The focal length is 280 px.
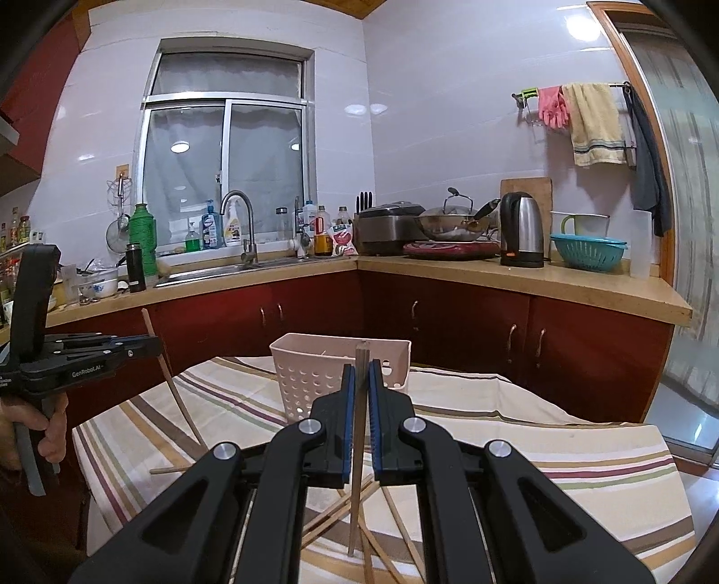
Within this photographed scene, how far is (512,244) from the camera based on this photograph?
2.312 feet

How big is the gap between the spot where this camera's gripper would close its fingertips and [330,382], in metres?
0.22

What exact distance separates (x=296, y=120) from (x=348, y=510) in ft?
6.68

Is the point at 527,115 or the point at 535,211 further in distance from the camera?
the point at 527,115

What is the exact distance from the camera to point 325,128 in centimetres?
149.9

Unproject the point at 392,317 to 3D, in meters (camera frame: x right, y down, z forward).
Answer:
(0.117, 0.050, 1.003)

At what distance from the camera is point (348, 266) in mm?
1091

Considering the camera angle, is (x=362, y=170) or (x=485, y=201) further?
(x=362, y=170)

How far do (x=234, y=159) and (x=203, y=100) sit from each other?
18.96 inches

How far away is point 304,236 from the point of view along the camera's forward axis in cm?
141.7

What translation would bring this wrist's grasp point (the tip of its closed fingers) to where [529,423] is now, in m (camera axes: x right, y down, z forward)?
(0.267, 0.155, 0.219)

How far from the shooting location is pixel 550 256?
89.8 centimetres

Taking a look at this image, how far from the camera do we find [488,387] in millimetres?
485

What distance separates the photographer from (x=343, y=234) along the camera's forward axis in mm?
1364

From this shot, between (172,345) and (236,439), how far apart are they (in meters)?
0.57

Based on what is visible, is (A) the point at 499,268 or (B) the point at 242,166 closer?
(A) the point at 499,268

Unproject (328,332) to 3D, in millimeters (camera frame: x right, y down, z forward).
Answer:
(-126, 113, 1089)

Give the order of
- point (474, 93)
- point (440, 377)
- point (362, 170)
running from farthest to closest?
point (362, 170), point (474, 93), point (440, 377)

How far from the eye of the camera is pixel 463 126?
1.12 metres

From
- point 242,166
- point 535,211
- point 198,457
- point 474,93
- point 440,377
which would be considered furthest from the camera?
point 242,166

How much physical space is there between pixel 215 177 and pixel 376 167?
1.07 metres

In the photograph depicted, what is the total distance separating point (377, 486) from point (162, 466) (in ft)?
1.02

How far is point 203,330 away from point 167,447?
1.798 feet

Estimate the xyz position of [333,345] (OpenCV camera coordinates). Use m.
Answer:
(-0.039, 0.060, 0.390)

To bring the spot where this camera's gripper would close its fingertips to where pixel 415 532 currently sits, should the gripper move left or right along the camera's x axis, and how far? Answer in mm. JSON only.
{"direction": "right", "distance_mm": 55}

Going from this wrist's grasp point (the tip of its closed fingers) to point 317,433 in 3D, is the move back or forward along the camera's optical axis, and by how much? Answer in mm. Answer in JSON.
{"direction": "back", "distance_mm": 53}

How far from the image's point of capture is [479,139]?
108.4 cm
